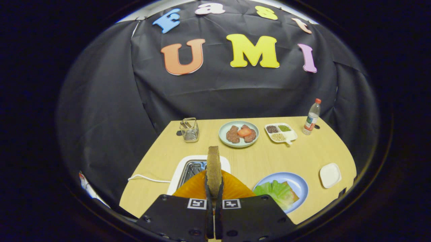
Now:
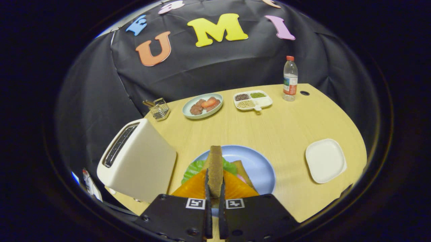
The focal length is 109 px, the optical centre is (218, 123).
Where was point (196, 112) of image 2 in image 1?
[235, 140]
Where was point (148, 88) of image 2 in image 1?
[167, 99]
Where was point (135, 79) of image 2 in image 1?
[153, 86]
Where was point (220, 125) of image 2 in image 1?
[261, 156]
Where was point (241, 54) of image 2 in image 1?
[270, 83]
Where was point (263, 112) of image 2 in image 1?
[291, 144]
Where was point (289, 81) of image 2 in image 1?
[312, 120]
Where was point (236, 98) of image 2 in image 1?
[268, 130]
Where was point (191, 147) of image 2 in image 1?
[241, 176]
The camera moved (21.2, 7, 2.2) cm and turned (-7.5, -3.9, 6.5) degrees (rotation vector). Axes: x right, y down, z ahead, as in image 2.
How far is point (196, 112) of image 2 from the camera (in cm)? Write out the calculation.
Same point in image 1: (235, 140)
Lens distortion: small
With the camera's turn undone = (235, 140) rotated by (7.5, 3.9, -6.5) degrees = (243, 123)
Parallax in x = 243 - 196 = 47 px
Pixels from centre = 243 - 218 = 25 px
Depth = (focal length × move right - pixels from centre × move ahead) / parallax = (109 × 21.2 - 25 × 2.2) / 47 = (2310.8 - 55) / 47 = 2255.8 / 47 = 48.0 cm
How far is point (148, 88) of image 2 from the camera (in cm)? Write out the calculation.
Same point in image 1: (167, 99)
Lens distortion: too large to triangulate
Depth ≈ 69.4 cm
